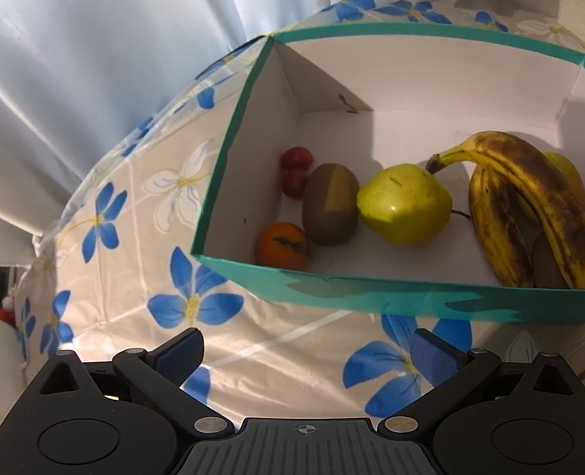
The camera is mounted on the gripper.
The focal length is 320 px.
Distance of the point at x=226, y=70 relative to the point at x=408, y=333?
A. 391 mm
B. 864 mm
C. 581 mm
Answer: A
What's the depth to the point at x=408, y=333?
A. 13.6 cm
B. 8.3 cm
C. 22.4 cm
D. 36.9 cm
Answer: C
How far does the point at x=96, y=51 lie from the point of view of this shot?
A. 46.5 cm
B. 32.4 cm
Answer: B
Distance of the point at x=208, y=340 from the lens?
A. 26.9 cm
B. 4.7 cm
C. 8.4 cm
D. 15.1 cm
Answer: A
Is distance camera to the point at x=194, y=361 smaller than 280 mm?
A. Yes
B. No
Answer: A
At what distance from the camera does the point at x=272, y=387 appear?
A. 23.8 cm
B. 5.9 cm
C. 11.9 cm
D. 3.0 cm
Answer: A
